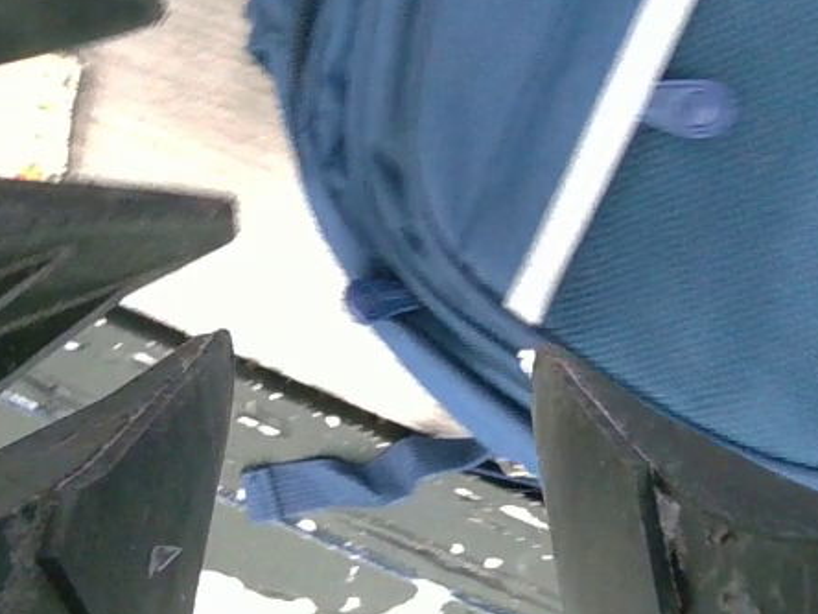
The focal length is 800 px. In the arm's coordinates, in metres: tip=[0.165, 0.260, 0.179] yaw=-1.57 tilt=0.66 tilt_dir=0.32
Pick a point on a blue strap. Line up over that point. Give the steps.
Blue strap: at (288, 489)
Going straight down, the gripper lands at: (446, 268)
Offset right in the picture ≈ -0.087 m
Offset up in the picture ≈ -0.133 m
Picture right, in the arm's axes = (cos(yaw), sin(yaw)) = (cos(-1.57), sin(-1.57)) = (0.001, -1.000)
Picture up, in the arm's axes = (-sin(yaw), cos(yaw)) = (1.000, 0.001)
Move = offset right × picture right + offset up × picture up = -0.087 × (0.001, -1.000) + (-0.133) × (1.000, 0.001) = (-0.133, 0.087) m
Target = tip + move = (0.165, 0.260) + (-0.133, 0.087) = (0.032, 0.347) m
Distance to move = √((-0.133)² + 0.087²) = 0.159 m
Lined up already (within 0.02 m)? 0.159 ≥ 0.02, so no
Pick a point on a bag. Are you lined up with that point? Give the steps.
Bag: at (723, 83)
Going straight down, the gripper lands at: (446, 268)
Offset right in the picture ≈ 0.065 m
Offset up in the picture ≈ 0.050 m
Picture right, in the arm's axes = (cos(yaw), sin(yaw)) = (cos(-1.57), sin(-1.57)) = (0.001, -1.000)
Picture up, in the arm's axes = (-sin(yaw), cos(yaw)) = (1.000, 0.001)
Move = offset right × picture right + offset up × picture up = 0.065 × (0.001, -1.000) + 0.050 × (1.000, 0.001) = (0.050, -0.065) m
Target = tip + move = (0.165, 0.260) + (0.050, -0.065) = (0.215, 0.195) m
Distance to move = √(0.050² + (-0.065)²) = 0.082 m
Lined up (within 0.02 m)? 0.082 ≥ 0.02, so no
